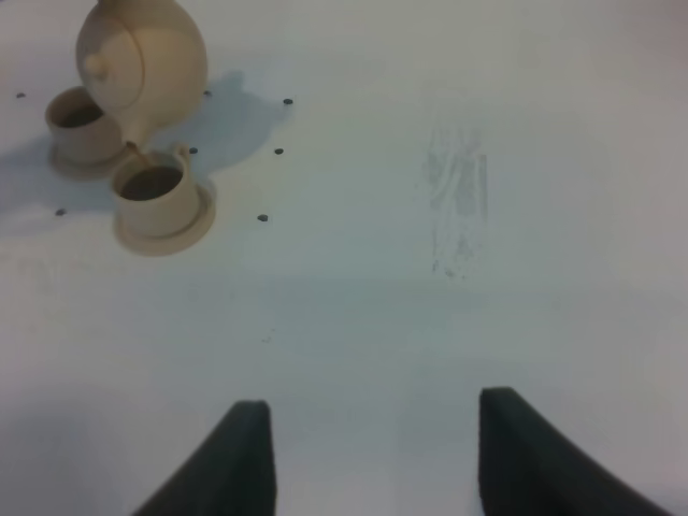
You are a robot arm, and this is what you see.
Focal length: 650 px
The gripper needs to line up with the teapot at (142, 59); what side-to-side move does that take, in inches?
4.7 inches left, roughly.
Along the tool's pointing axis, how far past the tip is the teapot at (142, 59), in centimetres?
33.1 centimetres in the pointing direction.
